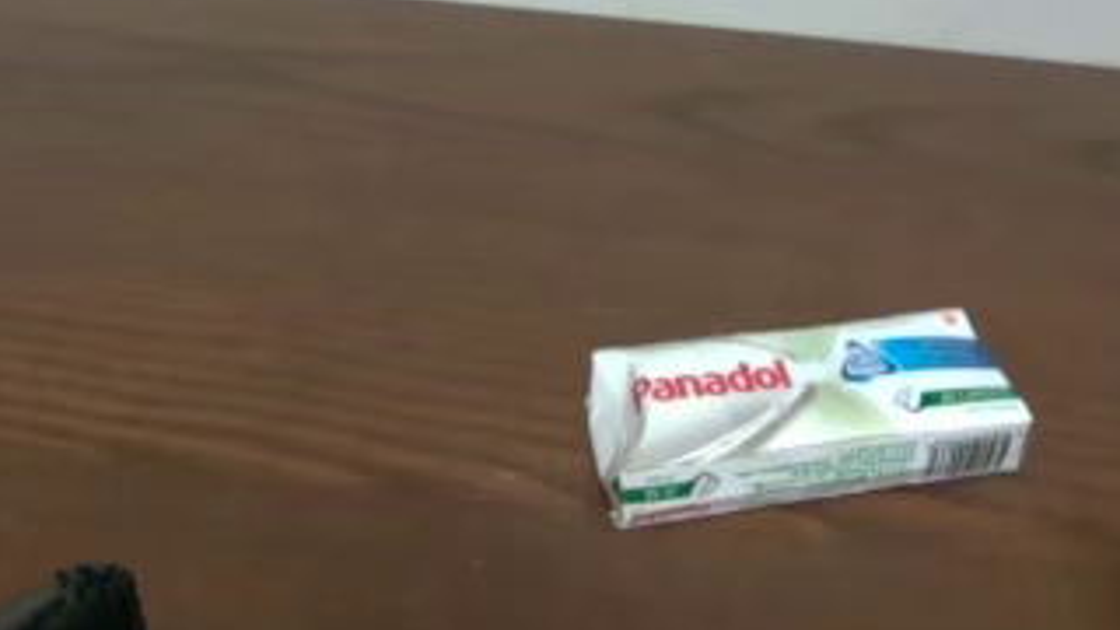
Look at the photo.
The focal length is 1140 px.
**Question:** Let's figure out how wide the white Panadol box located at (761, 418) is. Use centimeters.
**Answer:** 4.9cm

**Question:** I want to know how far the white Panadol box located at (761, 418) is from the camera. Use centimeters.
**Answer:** 31.7cm

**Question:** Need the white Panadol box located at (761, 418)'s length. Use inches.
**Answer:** 4.8in

